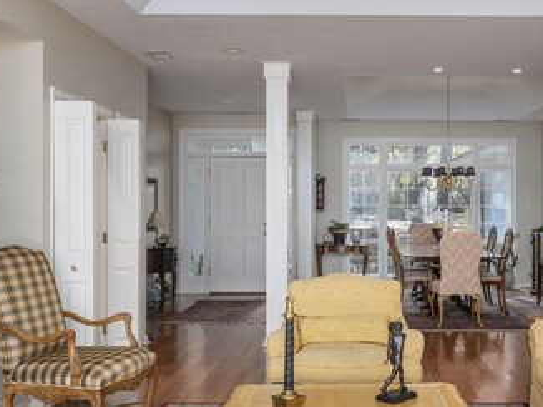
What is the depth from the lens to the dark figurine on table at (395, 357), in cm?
275.1
